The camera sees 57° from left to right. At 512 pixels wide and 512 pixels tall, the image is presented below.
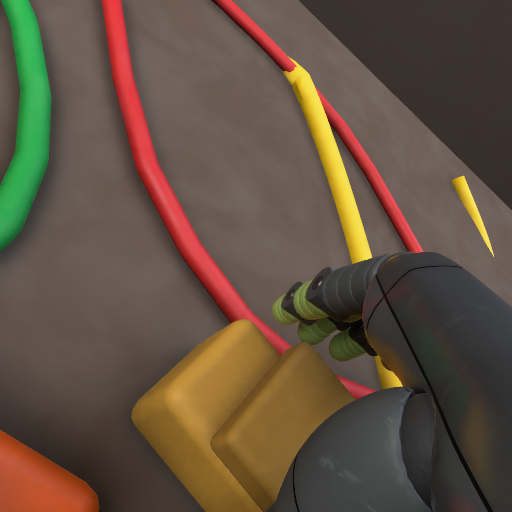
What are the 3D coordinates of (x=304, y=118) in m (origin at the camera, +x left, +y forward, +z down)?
(-0.042, 0.413, -0.120)

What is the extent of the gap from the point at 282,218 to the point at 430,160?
0.850 ft

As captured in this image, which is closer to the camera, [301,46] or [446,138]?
[301,46]

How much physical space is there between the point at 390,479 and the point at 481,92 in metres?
1.387

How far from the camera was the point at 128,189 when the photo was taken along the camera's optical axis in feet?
0.903

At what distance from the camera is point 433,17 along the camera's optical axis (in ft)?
3.867

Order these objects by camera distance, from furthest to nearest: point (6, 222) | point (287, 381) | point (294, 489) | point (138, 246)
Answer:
point (138, 246) → point (6, 222) → point (287, 381) → point (294, 489)

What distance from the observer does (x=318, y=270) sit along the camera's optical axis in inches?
13.24

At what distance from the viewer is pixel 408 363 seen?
0.339ft

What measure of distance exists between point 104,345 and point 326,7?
1.268 meters

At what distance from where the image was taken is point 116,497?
0.202 m

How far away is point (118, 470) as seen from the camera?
0.207m

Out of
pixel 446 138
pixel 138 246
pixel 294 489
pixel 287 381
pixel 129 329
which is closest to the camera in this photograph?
pixel 294 489

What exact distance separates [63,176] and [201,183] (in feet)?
0.288

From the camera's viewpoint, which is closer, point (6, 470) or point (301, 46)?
point (6, 470)

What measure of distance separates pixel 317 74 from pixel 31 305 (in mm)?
354

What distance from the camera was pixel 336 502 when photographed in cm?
9.4

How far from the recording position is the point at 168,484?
0.216 meters

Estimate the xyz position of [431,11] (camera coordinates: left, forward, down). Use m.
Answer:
(-0.436, 1.171, -0.607)

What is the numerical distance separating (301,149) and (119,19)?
164mm

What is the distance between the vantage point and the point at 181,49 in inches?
14.14

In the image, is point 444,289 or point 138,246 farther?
point 138,246

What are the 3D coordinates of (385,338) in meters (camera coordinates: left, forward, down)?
(-0.032, 0.116, 0.020)
